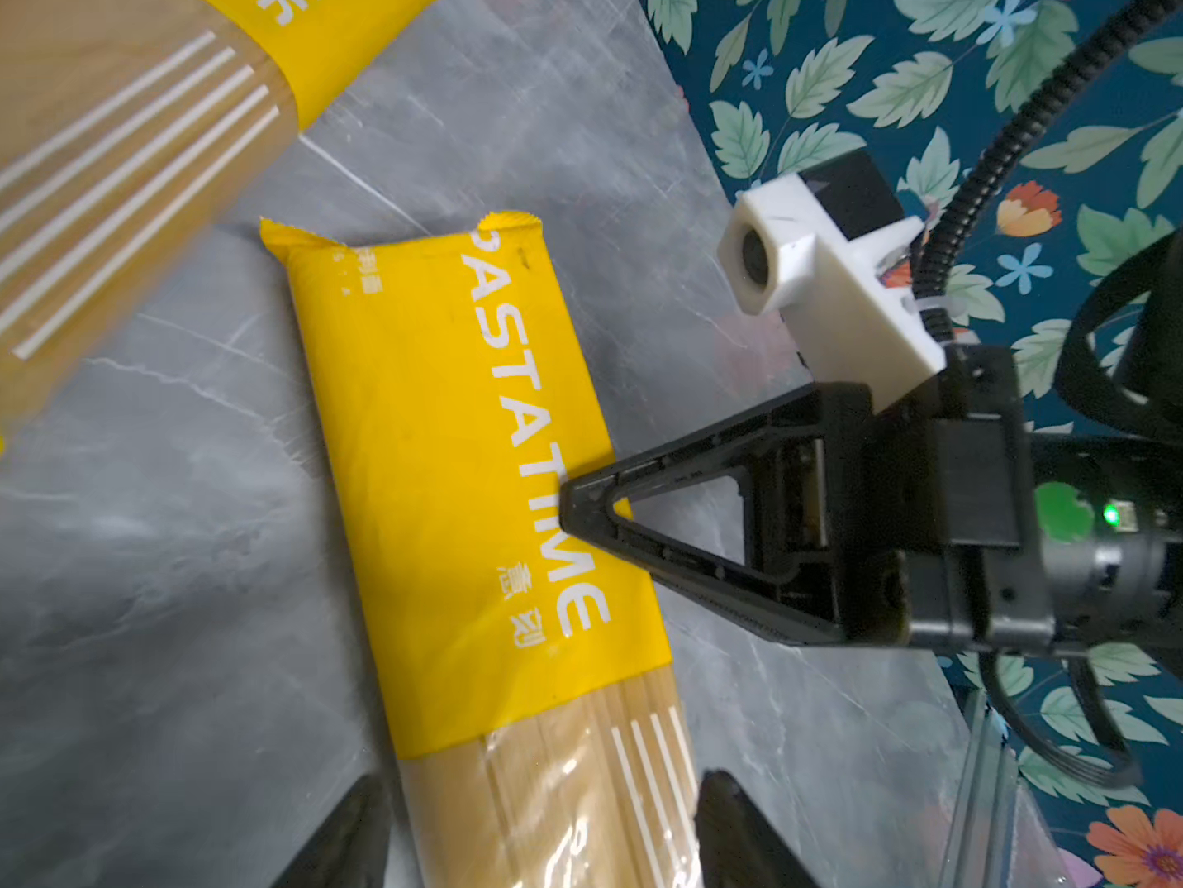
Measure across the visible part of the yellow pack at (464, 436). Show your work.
Physical span ≈ 13.5 cm
Endpoints: (414, 242), (536, 713)
Span in pixels = sqrt((536 - 414)^2 + (713 - 242)^2) = 487 px
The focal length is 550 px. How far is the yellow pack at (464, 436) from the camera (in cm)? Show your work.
Depth = focal length * physical span / span in pixels = 550 * 13.5 / 487 = 15.2 cm
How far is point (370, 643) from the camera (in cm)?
15.1
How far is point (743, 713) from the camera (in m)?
0.264
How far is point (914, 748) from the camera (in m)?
0.374
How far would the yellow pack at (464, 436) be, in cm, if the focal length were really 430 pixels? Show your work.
Depth = focal length * physical span / span in pixels = 430 * 13.5 / 487 = 11.9 cm
